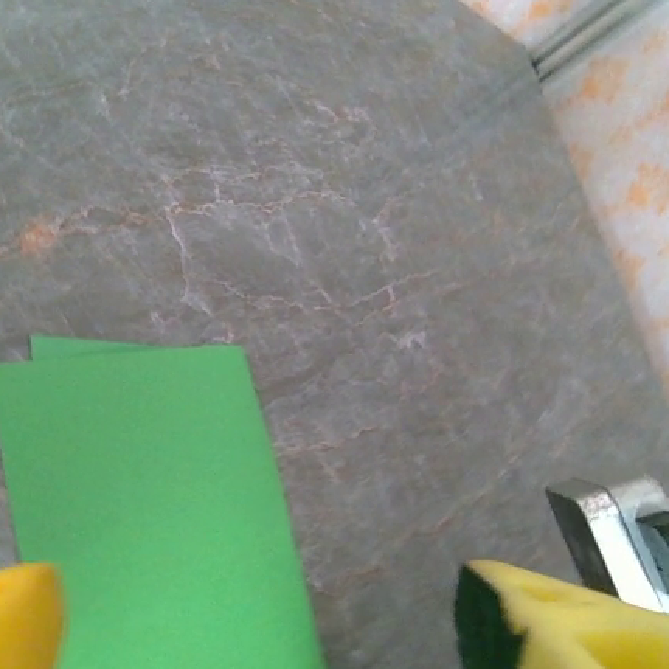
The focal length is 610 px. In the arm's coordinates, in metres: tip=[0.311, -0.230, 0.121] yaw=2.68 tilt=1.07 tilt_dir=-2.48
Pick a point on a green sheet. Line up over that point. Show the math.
Green sheet: at (140, 472)
Spot straight below the gripper: (17, 630)
Gap right in the image ≈ 0.035 m
Gap up in the image ≈ 0.052 m
Image right, in the arm's axes = (cos(yaw), sin(yaw)) = (cos(2.68), sin(2.68)) = (-0.895, 0.445)
Image up, in the arm's axes = (-sin(yaw), cos(yaw)) = (-0.445, -0.895)
Move = gap right × image right + gap up × image up = 0.035 × (-0.895, 0.445) + 0.052 × (-0.445, -0.895) = (-0.054, -0.031) m
Target = tip + move = (0.311, -0.230) + (-0.054, -0.031) = (0.257, -0.261) m
Distance to move = √((-0.054)² + (-0.031)²) = 0.062 m
Lined up already (within 0.02 m)? 0.062 ≥ 0.02, so no
